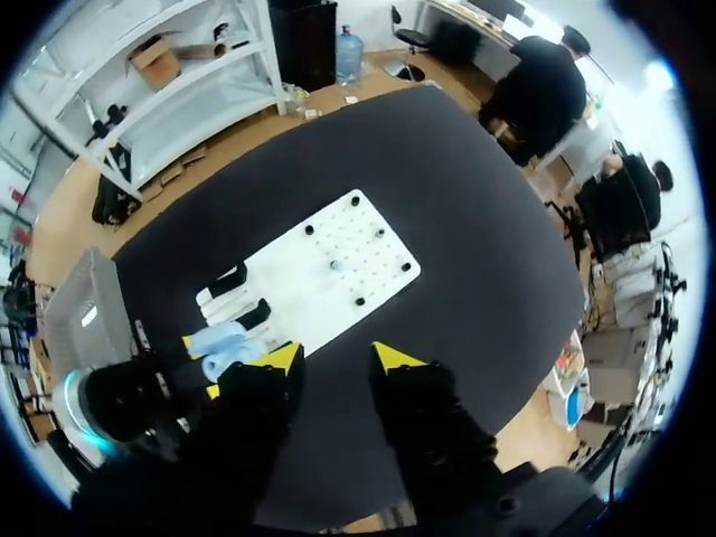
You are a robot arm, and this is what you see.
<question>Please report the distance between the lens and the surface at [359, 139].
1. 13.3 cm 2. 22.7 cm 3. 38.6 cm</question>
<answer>3</answer>
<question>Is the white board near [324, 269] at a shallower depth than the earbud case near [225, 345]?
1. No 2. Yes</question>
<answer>1</answer>
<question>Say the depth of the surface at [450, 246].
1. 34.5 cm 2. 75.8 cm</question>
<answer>1</answer>
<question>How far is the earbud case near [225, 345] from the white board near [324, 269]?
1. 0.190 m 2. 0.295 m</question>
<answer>1</answer>
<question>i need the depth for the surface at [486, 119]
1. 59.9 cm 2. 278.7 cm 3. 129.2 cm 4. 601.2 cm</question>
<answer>3</answer>
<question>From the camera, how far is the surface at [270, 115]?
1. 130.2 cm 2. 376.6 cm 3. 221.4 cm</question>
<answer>1</answer>
